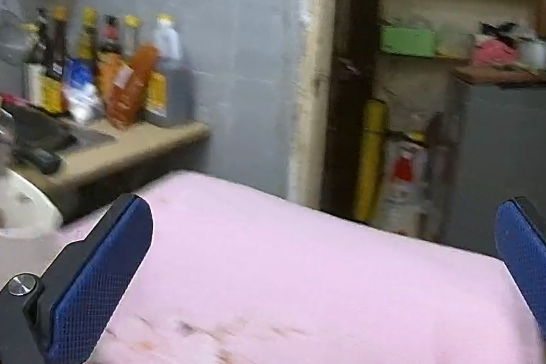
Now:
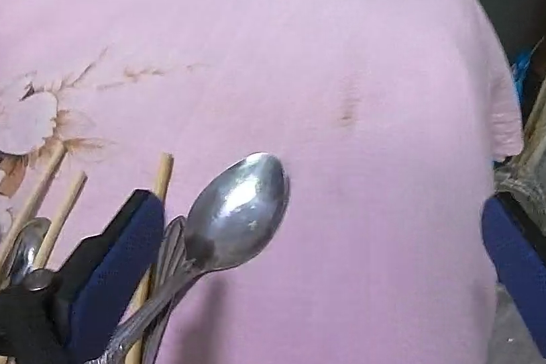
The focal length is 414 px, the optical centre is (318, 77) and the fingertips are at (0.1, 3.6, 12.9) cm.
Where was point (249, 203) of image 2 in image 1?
out of view
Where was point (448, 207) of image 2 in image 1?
out of view
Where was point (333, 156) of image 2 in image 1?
out of view
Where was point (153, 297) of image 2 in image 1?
out of view
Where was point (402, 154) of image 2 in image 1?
out of view
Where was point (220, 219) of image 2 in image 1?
out of view
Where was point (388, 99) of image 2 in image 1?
[469, 354]
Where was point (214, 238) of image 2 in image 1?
out of view
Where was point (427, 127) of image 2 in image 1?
out of view
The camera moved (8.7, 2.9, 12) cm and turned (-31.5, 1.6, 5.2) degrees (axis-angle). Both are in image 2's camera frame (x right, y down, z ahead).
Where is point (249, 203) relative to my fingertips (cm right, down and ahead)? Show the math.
Same point in image 1: out of view, so can't triangulate
Estimated depth ≈ 16.0 cm
Right of the camera ≈ -2.8 cm
Down from the camera ≈ 5.1 cm
From the fingertips = (right, down, depth) - fingertips = (-2.8, 5.1, 16.0) - (0.1, 3.6, 12.9) = (-2.9, 1.5, 3.1) cm
Would closing now pinch that exact spot? no
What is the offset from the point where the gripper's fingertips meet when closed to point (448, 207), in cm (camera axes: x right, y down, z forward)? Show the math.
Same point in image 1: out of view, so can't triangulate
Estimated depth ≈ 17.2 cm
Right of the camera ≈ 5.8 cm
Down from the camera ≈ 5.8 cm
From the fingertips = (right, down, depth) - fingertips = (5.8, 5.8, 17.2) - (0.1, 3.6, 12.9) = (5.7, 2.2, 4.3) cm
Would closing now pinch that exact spot? no
